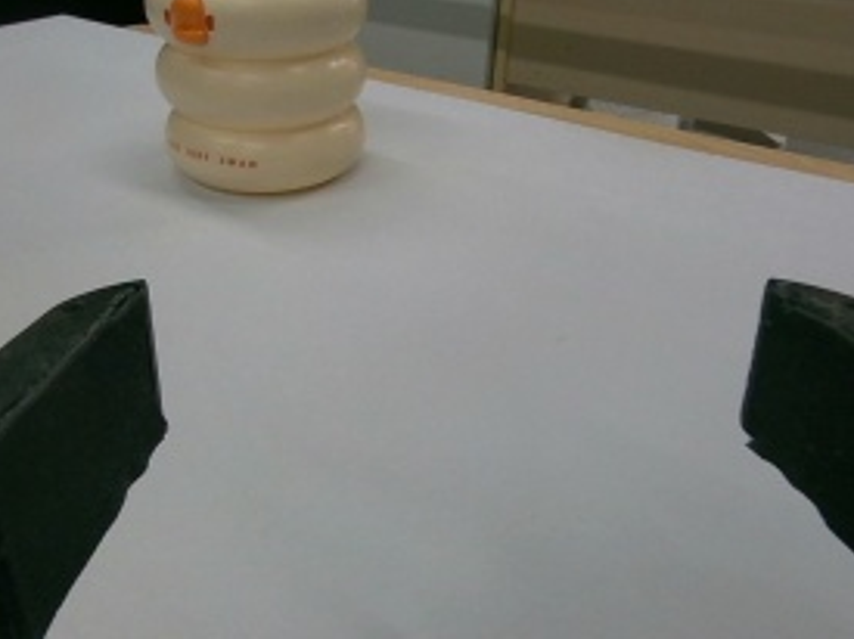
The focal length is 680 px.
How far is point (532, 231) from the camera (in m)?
0.306
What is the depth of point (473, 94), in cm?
53.0
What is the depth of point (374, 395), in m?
0.211
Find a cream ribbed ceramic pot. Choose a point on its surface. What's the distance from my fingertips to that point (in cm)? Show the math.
Where the fingertips would meet: at (446, 305), depth ≈ 11.2 cm
Cream ribbed ceramic pot: at (256, 13), depth ≈ 28.1 cm
Forward = object depth − fingertip depth = 28.1 − 11.2 = 16.9 cm
Right of the fingertips ≈ -6.6 cm
Down from the fingertips ≈ -11.2 cm
Straight-line distance = √(forward² + right² + down²) = √(16.9² + (-6.6)² + (-11.2)²) = 21.3 cm
